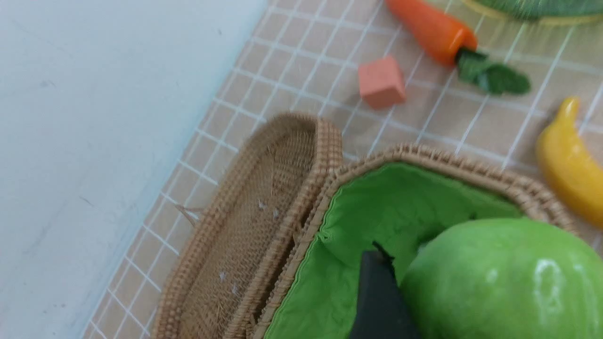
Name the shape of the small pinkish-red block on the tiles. Roughly a cube
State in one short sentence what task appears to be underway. A gripper seems to be picking up or placing a shiny green object at a green-lined basket.
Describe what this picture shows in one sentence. A close view shows a glossy green object by a dark gripper over a green-lined woven basket, with a carrot-like item, a small reddish block and a yellow item on a tiled surface.
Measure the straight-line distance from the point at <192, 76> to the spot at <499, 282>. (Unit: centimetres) They're about 54.6cm apart.
